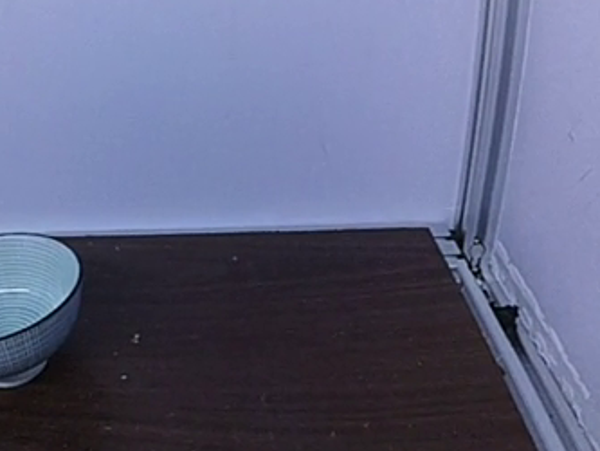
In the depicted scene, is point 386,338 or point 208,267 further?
point 208,267

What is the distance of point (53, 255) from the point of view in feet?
1.13

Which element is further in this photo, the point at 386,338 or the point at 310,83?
the point at 310,83

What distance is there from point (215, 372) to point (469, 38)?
1.046ft

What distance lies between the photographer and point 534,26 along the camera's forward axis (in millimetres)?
421

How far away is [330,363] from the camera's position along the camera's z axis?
35.4 cm

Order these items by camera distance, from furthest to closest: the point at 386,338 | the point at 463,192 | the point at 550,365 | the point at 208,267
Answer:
the point at 463,192, the point at 208,267, the point at 550,365, the point at 386,338

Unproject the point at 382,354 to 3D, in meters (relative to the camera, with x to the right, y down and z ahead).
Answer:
(0.050, 0.077, 0.361)

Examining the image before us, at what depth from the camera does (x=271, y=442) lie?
0.30m

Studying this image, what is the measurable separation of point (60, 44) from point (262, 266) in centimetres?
23.1

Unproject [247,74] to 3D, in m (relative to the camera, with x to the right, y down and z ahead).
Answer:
(-0.040, -0.116, 0.461)

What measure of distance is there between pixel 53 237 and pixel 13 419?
208 millimetres

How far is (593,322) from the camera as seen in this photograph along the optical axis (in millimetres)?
352

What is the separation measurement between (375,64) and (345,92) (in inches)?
1.31

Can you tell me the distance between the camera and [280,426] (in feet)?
1.01

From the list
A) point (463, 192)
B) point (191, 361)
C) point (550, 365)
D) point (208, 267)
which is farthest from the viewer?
point (463, 192)

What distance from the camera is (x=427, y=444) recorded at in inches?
11.67

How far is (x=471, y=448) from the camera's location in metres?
0.29

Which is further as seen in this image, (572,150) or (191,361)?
(572,150)

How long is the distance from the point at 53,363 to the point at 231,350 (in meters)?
0.11

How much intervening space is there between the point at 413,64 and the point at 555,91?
0.12 meters

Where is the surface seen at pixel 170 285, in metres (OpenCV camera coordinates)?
(-0.090, 0.042, 0.419)

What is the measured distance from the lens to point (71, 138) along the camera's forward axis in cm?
46.9
